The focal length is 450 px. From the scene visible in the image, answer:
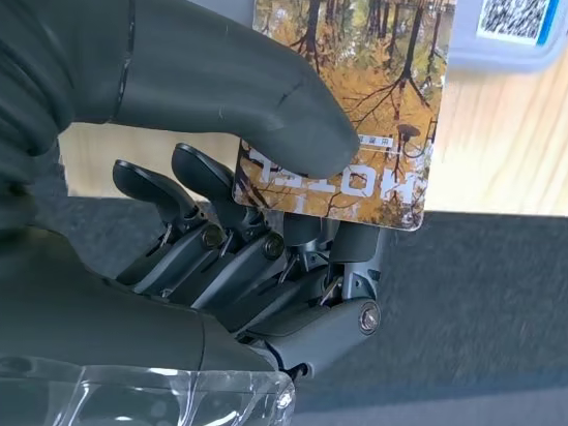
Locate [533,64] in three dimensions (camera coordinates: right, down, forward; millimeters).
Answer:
(89, -53, 150)

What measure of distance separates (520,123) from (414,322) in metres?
1.13

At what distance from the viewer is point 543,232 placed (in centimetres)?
109.3

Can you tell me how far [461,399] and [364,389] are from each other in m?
0.35

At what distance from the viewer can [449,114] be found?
182 mm

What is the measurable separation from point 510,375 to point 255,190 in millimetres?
1510

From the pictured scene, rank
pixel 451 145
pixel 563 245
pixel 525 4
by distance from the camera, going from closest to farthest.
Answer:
pixel 525 4, pixel 451 145, pixel 563 245

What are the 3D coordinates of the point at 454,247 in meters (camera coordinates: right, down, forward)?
(0.443, 0.090, 1.107)

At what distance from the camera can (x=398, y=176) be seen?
0.14 metres

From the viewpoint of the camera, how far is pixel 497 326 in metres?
1.24

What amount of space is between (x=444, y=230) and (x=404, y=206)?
1.01m

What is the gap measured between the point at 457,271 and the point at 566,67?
41.51 inches

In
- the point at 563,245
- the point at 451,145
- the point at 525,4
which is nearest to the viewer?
the point at 525,4

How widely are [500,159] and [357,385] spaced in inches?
50.48

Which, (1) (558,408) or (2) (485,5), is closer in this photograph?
(2) (485,5)

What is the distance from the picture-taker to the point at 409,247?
3.618ft

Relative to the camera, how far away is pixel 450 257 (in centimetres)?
112.2

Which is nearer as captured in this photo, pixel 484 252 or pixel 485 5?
pixel 485 5

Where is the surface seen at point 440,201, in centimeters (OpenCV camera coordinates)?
(7.4, -0.6, 20.2)

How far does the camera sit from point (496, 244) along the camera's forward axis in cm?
110.7

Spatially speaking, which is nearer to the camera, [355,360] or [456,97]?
[456,97]

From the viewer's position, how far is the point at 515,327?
1.25m

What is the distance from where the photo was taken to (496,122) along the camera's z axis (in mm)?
185
